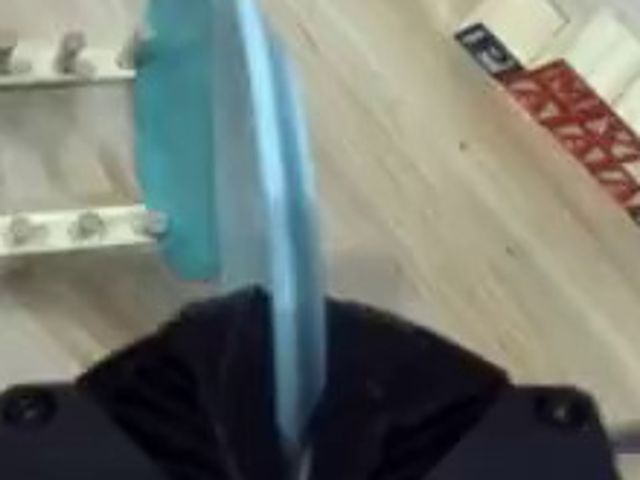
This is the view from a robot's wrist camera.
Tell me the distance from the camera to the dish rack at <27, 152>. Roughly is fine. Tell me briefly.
Approximately 43 cm.
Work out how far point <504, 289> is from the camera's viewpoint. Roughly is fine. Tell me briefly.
About 49 cm from the camera.
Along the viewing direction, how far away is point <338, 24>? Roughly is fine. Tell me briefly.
About 47 cm from the camera.
